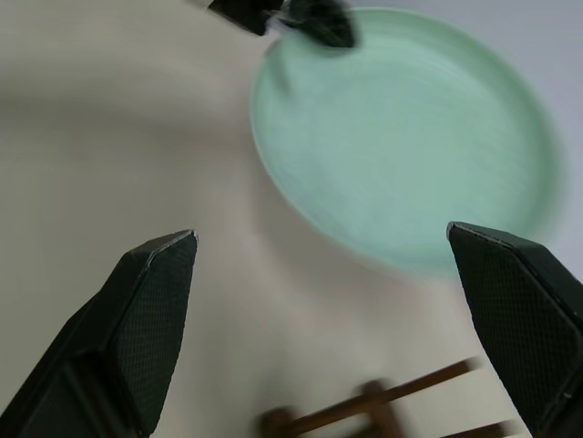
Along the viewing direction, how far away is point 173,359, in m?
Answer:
0.082 m.
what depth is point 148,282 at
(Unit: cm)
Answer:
6.9 cm.
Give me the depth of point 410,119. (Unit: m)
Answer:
0.241 m.
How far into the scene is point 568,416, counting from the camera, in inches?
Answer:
2.4 in.
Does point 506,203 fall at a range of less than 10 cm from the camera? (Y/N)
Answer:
N.
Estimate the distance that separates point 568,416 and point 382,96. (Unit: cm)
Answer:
22.0 cm.
